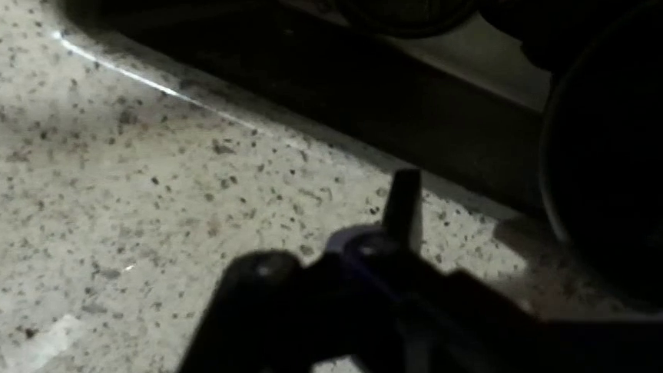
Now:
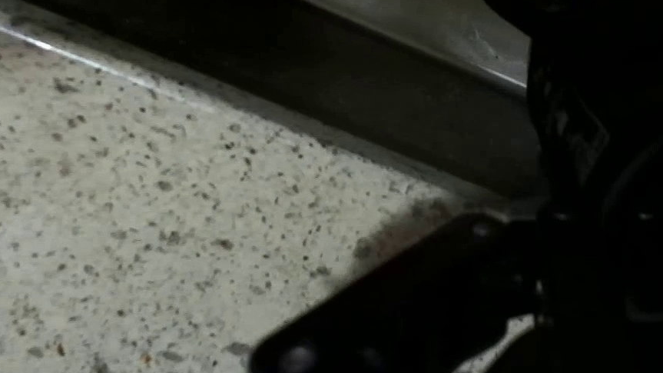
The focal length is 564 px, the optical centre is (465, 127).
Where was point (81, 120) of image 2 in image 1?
[233, 181]
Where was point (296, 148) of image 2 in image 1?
[442, 214]
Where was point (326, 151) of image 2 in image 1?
[473, 218]
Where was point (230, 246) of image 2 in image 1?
hidden
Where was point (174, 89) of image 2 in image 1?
[324, 151]
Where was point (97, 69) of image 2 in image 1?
[254, 131]
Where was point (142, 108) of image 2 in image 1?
[292, 170]
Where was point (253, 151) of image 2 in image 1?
hidden
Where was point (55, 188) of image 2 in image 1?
[201, 248]
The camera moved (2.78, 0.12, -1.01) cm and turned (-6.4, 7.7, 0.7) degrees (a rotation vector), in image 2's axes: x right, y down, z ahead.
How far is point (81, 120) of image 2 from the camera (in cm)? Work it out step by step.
In image 1: (233, 181)
Lens distortion: small
With the camera's turn undone = (233, 181) rotated by (6.4, -7.7, -0.7) degrees = (140, 123)
Disparity in x = 140 - 81 = 59 px
Pixels from centre = 140 - 465 = -325 px
Depth = (focal length * move right - pixels from centre * move ahead) / disparity = (564 * 2.78 - (-325) * (-1.01)) / 59 = (1567.92 - 328.25) / 59 = 1239.67 / 59 = 21.0 cm
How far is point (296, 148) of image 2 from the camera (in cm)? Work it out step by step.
In image 1: (442, 214)
Lens distortion: small
With the camera's turn undone = (442, 214) rotated by (6.4, -7.7, -0.7) degrees = (366, 152)
Disparity in x = 366 - 296 = 70 px
Pixels from centre = 366 - 465 = -99 px
Depth = (focal length * move right - pixels from centre * move ahead) / disparity = (564 * 2.78 - (-99) * (-1.01)) / 70 = (1567.92 - 99.99) / 70 = 1467.93 / 70 = 21.0 cm
